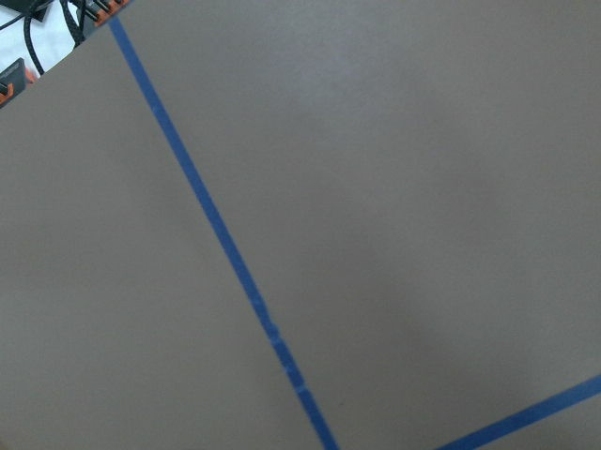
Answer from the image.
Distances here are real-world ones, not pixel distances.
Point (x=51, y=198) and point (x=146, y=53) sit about 142 millimeters from each other.
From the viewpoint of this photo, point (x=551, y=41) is 272 millimeters away.
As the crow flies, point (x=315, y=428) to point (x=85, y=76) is 326 millimeters.
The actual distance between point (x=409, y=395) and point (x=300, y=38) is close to 258 millimeters.
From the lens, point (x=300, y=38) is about 311 millimeters away.
